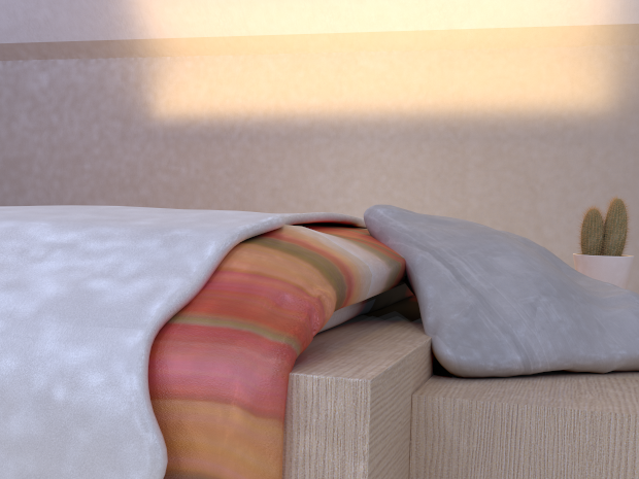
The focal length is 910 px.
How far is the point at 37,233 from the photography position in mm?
1117

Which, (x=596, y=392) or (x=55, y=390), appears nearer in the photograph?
(x=55, y=390)

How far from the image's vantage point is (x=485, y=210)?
3.93 meters

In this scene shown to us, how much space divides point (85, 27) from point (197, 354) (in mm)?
3733

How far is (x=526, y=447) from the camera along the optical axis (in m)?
1.06

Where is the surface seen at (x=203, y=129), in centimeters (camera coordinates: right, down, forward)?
(-55, -52, 430)

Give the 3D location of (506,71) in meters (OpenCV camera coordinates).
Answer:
(0.79, -0.71, 3.89)

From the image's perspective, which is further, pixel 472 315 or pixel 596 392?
pixel 472 315

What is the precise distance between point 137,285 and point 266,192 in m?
3.23

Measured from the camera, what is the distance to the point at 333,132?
4116 millimetres

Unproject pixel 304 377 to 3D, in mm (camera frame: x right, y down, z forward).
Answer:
(-15, 138, 910)

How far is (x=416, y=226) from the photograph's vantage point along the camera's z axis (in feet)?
4.96

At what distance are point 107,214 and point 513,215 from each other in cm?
290

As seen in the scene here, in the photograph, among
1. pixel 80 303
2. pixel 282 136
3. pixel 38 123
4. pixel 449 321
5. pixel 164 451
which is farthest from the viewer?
pixel 38 123

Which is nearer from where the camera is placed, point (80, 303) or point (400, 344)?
point (80, 303)

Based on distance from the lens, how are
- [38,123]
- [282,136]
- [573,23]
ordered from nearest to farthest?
1. [573,23]
2. [282,136]
3. [38,123]

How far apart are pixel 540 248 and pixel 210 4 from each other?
2853 millimetres

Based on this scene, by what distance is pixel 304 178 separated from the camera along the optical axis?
4.16 m

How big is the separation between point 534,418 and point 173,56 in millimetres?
3580

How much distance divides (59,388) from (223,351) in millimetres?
170

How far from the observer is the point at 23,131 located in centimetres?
459

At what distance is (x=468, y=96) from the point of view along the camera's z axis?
3.94m

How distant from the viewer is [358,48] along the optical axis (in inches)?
160
